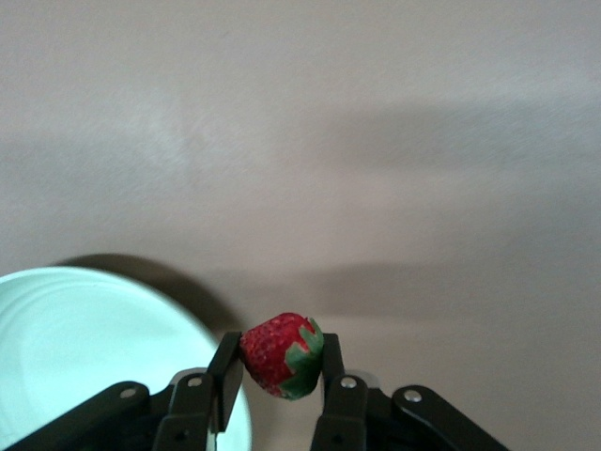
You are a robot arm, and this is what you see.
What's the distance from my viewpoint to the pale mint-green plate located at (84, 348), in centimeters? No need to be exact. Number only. 23
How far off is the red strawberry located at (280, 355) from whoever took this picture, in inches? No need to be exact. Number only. 5
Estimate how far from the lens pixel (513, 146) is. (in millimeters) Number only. 192
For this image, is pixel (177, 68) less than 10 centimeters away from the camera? Nope
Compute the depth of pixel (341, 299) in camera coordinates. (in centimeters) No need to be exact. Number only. 22
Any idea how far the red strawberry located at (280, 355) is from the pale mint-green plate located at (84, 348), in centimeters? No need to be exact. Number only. 17
